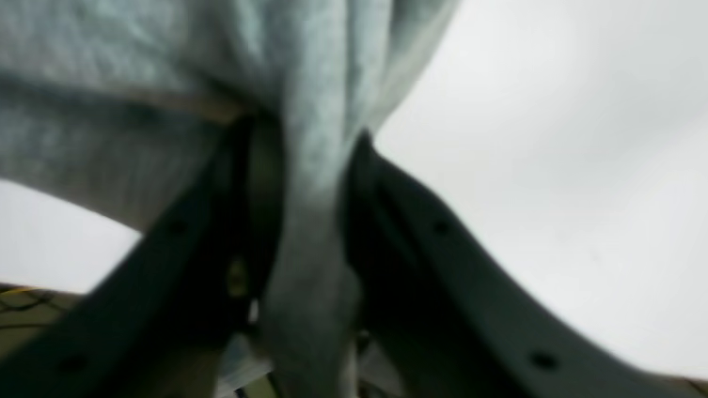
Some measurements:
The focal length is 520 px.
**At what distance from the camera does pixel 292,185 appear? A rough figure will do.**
9cm.

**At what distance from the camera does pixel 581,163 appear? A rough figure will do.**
18cm.

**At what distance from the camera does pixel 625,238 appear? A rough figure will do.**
19cm.

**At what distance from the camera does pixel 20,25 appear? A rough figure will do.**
10cm.

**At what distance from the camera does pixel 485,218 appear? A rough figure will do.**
18cm.

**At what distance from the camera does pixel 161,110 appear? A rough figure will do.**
11cm.

